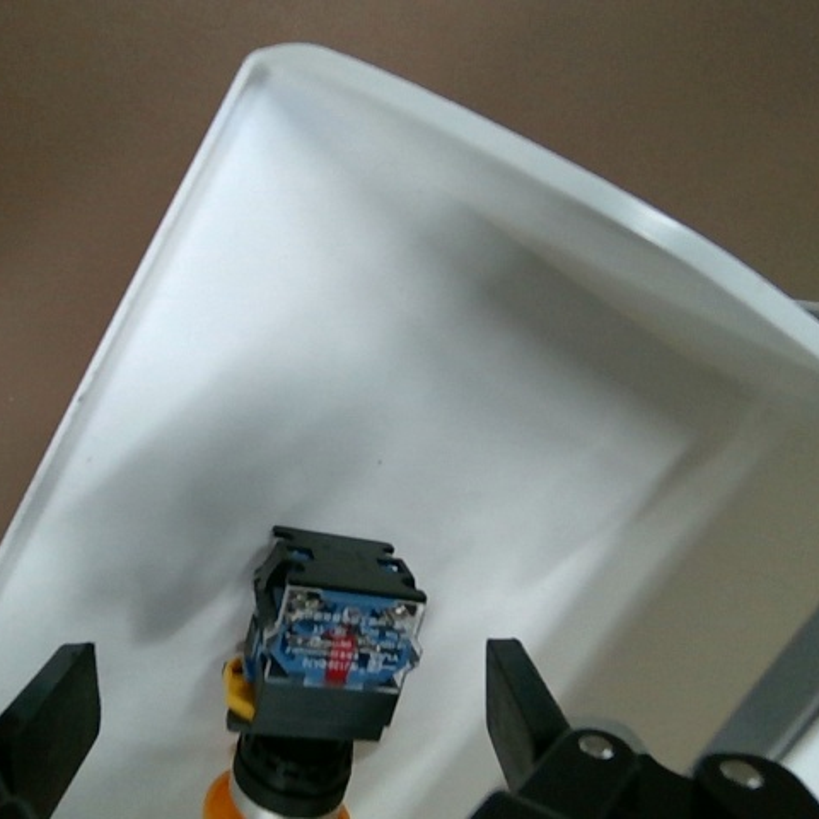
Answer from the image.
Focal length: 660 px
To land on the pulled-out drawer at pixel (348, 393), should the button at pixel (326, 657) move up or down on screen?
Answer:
up
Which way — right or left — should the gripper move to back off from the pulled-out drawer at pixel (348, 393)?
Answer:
left
